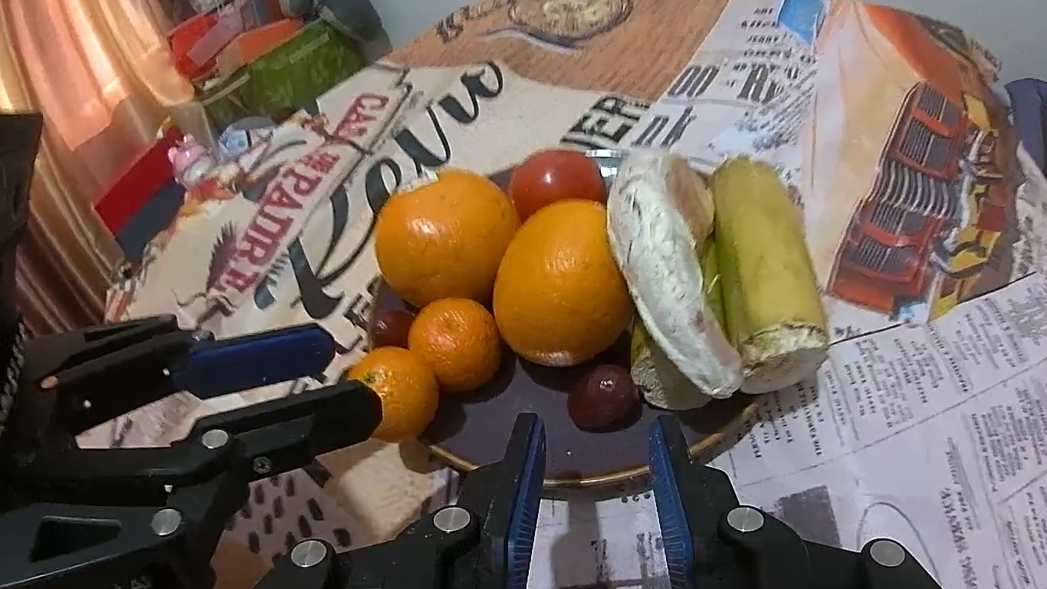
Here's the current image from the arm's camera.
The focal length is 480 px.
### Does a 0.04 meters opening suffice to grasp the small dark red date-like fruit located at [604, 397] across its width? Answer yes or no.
Yes

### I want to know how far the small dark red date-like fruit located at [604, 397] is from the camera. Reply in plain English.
The camera sees the small dark red date-like fruit located at [604, 397] at a depth of 16.5 centimeters.

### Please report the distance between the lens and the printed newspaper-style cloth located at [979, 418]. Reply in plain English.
The printed newspaper-style cloth located at [979, 418] has a depth from the camera of 14.5 centimeters.

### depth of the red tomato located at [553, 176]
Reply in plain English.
The depth of the red tomato located at [553, 176] is 21.7 centimeters.

